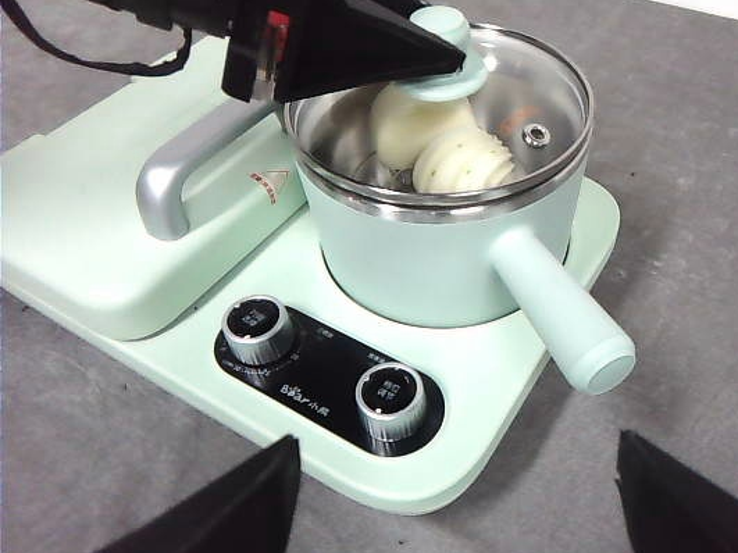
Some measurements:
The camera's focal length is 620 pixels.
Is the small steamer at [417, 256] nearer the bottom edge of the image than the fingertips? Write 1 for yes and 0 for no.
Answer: 0
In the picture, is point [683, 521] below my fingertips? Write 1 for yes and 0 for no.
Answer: 1
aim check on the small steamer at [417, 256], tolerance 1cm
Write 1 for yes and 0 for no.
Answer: 0
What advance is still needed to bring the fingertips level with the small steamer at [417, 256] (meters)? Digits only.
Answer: 0.182
